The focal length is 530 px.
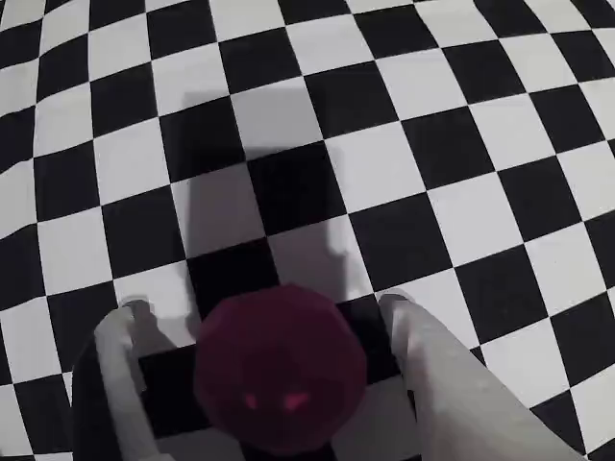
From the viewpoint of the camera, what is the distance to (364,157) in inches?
5.21

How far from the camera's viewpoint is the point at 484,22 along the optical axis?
14.9 cm

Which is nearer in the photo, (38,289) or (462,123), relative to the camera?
(38,289)

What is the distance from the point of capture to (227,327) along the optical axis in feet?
0.294

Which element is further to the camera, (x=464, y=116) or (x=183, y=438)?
(x=464, y=116)

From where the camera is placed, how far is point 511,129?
5.41 inches

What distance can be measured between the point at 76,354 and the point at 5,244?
4.0 cm

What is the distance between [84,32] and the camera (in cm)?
14.0

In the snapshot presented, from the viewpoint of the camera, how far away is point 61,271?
0.118 meters

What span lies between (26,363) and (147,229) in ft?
0.170

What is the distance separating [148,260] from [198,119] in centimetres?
4.0

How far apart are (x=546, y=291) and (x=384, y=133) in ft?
0.191

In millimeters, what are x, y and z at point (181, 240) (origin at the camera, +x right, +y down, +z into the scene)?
(-40, 3, 123)

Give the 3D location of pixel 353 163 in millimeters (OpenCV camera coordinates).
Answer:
(2, -16, 132)

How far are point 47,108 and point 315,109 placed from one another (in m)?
0.083

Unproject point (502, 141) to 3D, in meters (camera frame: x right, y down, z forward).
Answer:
(0.042, -0.023, 0.136)

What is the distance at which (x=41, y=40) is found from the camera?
139 millimetres

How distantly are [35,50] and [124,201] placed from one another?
7.4cm

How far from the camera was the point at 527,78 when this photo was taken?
143 millimetres

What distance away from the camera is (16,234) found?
0.391 feet
